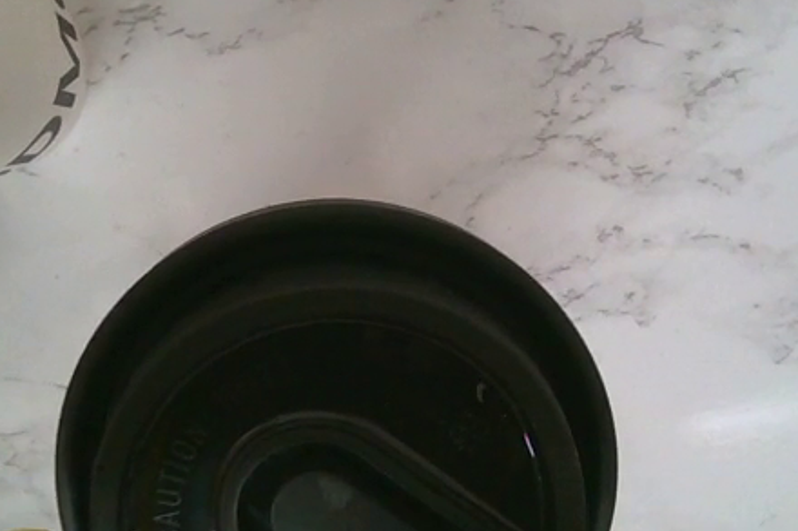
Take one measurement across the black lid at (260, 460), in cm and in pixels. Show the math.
Physical span ≈ 8.3 cm
Opposite edges: (58, 460), (613, 460)
Apparent span = 613 − 58 = 555 px
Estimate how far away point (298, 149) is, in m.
0.219
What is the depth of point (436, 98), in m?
0.217
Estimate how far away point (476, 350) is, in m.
0.096
